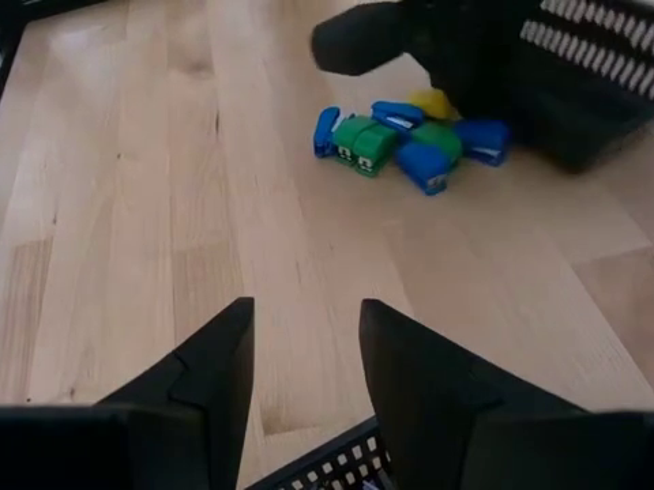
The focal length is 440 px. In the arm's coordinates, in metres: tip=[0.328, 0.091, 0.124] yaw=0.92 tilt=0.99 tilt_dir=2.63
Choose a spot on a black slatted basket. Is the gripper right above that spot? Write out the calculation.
Black slatted basket: at (349, 462)
Spot straight below the gripper: (350, 439)
Gap right in the picture ≈ 0.001 m
Gap up in the picture ≈ -0.017 m
Picture right, in the arm's axes = (cos(yaw), sin(yaw)) = (cos(0.92), sin(0.92)) = (0.606, 0.796)
Picture up, in the arm's axes = (-sin(yaw), cos(yaw)) = (-0.796, 0.606)
Move = gap right * picture right + gap up * picture up = 0.001 * (0.606, 0.796) + (-0.017) * (-0.796, 0.606) = (0.014, -0.010) m
Target = tip + move = (0.328, 0.091) + (0.014, -0.010) = (0.342, 0.081) m
Distance to move = sqrt(0.014^2 + (-0.010)^2) = 0.017 m
Lined up (within 0.02 m)? 0.017 < 0.02, so yes
